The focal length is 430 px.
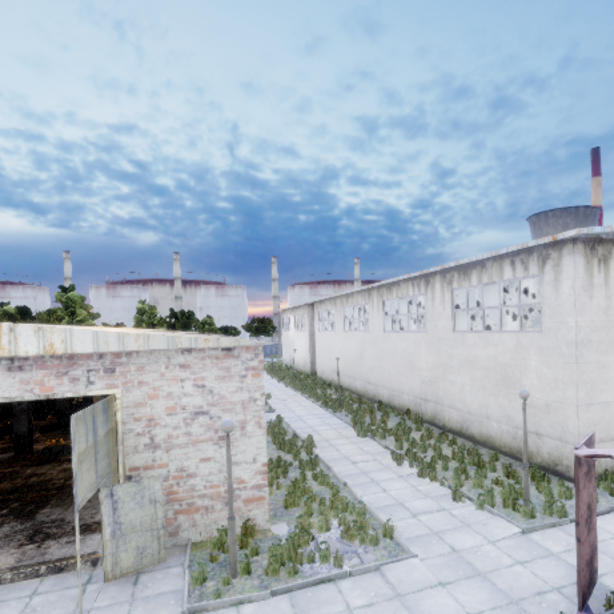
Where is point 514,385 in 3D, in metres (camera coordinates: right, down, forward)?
(7.99, 3.05, 15.39)

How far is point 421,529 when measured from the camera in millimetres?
10562

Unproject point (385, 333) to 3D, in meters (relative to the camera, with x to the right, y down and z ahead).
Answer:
(5.17, 1.81, 26.99)

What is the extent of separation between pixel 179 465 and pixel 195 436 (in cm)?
81

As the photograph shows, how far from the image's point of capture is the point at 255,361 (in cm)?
1156

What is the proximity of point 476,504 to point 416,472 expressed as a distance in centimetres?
339

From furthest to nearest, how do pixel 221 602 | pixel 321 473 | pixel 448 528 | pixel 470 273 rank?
pixel 470 273
pixel 321 473
pixel 448 528
pixel 221 602

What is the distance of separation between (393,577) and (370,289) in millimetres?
22060

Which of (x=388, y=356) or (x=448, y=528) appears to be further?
(x=388, y=356)

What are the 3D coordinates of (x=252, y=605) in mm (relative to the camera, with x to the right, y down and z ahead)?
(-1043, 5878, 8142)

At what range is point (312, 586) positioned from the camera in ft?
28.1

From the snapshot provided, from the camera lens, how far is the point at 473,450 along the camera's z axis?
16.0 metres

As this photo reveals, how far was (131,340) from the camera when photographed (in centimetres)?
1067

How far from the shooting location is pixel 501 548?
933 centimetres

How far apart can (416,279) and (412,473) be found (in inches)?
450

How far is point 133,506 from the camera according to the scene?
954 cm

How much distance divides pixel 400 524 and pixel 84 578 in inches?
297

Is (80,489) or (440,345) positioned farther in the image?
(440,345)

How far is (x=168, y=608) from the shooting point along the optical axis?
8.33 m

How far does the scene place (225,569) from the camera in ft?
29.5

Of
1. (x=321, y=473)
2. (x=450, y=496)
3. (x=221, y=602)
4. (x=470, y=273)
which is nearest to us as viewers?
(x=221, y=602)

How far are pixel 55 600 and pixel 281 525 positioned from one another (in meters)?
5.09

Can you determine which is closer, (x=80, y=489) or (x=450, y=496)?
(x=80, y=489)
